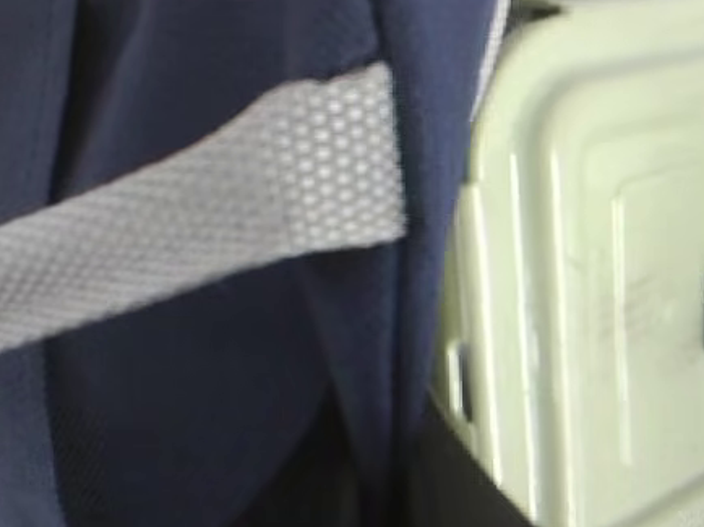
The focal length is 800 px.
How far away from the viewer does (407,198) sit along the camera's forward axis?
3.55 inches

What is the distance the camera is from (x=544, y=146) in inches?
4.62

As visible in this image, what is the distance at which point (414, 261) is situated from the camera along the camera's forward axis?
0.300 feet

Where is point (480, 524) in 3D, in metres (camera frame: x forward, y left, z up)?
(0.079, -0.013, -0.026)

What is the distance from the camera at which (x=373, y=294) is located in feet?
0.300

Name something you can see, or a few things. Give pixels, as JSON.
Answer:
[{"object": "navy fabric", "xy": [172, 52]}]

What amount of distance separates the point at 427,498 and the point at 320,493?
0.037 ft

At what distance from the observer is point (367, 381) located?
3.68 inches

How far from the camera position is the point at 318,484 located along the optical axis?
3.41 inches

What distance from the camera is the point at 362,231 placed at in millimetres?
89

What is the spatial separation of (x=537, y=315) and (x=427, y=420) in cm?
3.2

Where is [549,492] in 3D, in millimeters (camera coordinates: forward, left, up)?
(133, -33, -38)

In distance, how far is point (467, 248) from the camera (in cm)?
11.6
